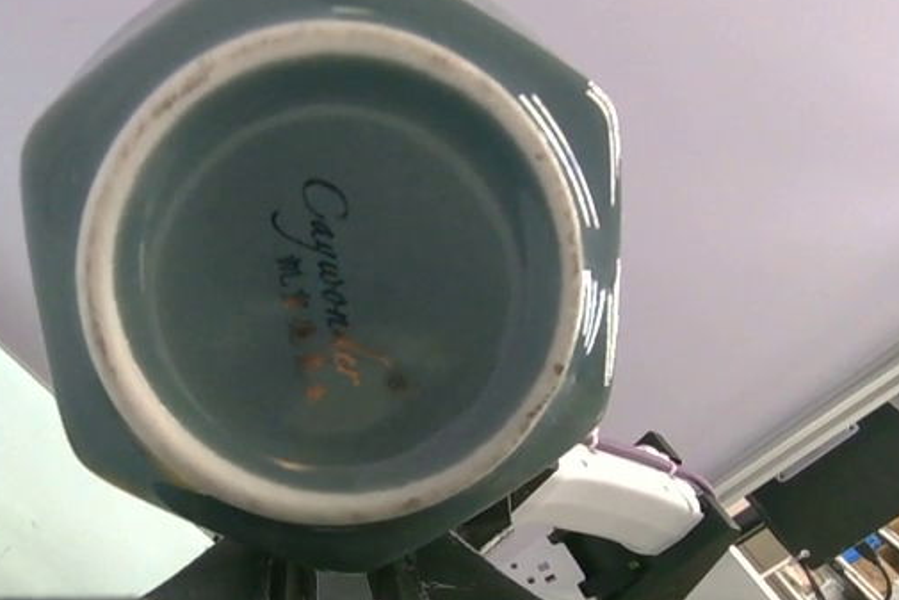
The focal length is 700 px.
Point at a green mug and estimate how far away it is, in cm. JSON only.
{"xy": [323, 194], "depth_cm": 6.8}
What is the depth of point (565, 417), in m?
0.074
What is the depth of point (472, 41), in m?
0.067
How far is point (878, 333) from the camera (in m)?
0.749
